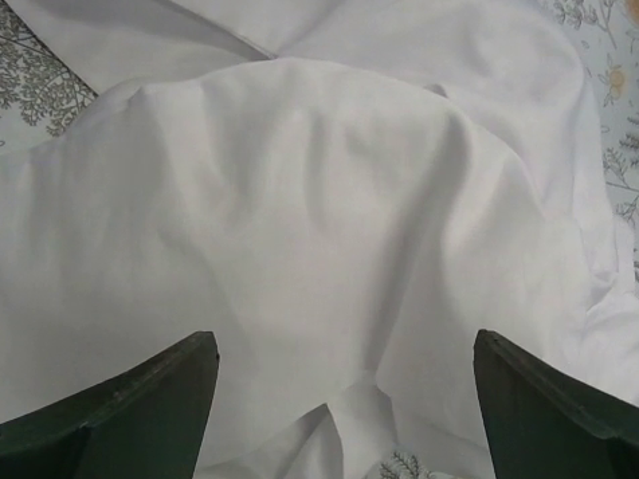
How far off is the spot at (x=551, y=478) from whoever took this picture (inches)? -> about 3.5 inches
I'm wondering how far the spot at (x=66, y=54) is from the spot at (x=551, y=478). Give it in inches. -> about 10.4 inches
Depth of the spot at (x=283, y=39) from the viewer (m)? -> about 0.291 metres
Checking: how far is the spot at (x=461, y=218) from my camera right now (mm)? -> about 209 millimetres
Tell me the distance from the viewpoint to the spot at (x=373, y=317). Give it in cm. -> about 23.2 centimetres
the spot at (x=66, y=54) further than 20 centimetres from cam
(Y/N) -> Y
